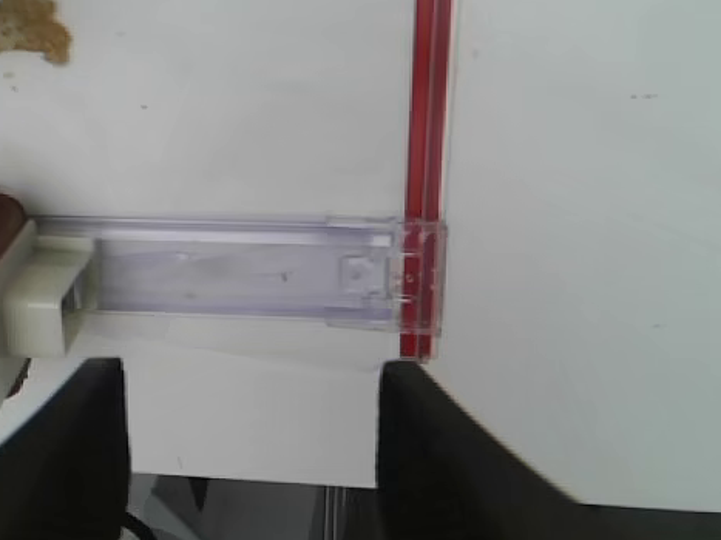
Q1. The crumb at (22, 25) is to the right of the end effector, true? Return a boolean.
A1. false

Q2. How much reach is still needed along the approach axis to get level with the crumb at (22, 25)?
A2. The crumb at (22, 25): 5.1 inches.

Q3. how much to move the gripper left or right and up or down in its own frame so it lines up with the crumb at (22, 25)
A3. Move 2.7 inches left and 1.7 inches up.

